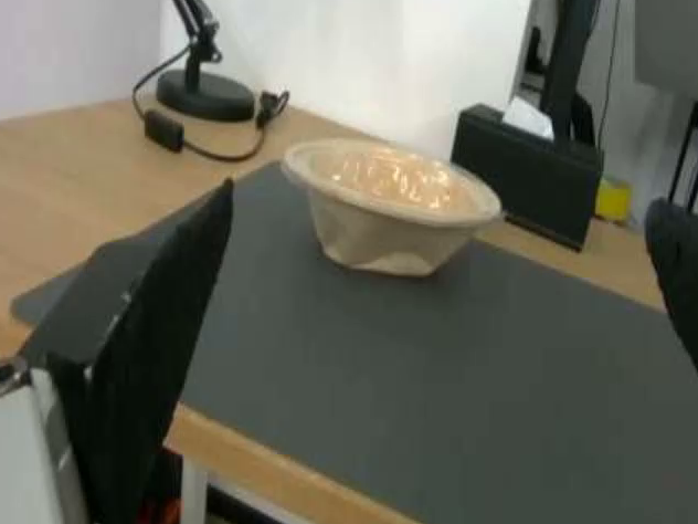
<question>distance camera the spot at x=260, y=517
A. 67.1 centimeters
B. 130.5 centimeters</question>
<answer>B. 130.5 centimeters</answer>
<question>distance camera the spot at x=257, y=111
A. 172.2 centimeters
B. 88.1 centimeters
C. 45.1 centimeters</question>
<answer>B. 88.1 centimeters</answer>
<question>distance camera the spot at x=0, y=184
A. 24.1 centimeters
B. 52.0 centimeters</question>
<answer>B. 52.0 centimeters</answer>
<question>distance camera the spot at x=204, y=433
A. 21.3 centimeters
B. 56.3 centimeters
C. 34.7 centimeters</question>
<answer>C. 34.7 centimeters</answer>
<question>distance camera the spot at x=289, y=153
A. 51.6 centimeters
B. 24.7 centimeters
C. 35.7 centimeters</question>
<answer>A. 51.6 centimeters</answer>
